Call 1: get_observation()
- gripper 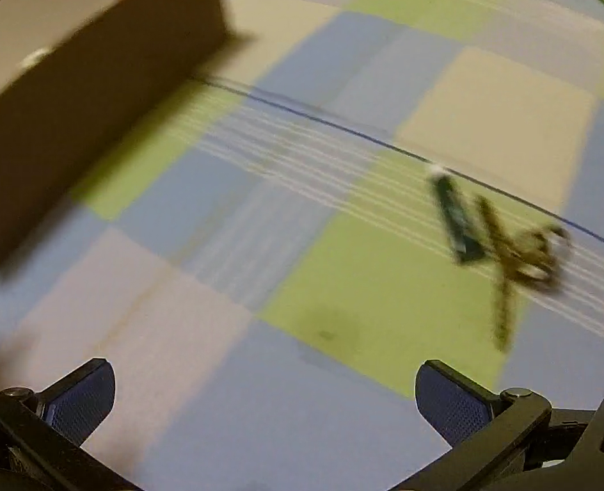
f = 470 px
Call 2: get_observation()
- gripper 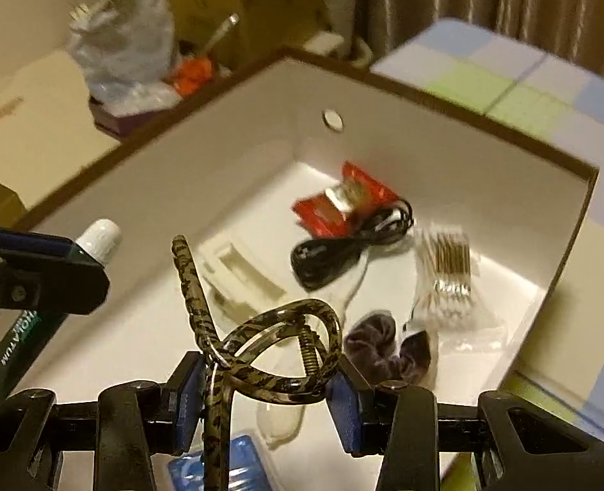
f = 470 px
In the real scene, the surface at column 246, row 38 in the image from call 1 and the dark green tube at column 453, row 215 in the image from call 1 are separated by 0.311 m, point to point.
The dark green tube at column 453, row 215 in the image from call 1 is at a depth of 0.334 m.
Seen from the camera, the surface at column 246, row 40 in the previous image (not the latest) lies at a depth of 0.492 m.
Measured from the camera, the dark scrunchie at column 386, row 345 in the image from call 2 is 0.289 m away.
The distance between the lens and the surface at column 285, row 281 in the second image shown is 0.330 m.
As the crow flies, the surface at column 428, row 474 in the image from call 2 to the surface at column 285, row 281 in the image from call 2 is 0.267 m.
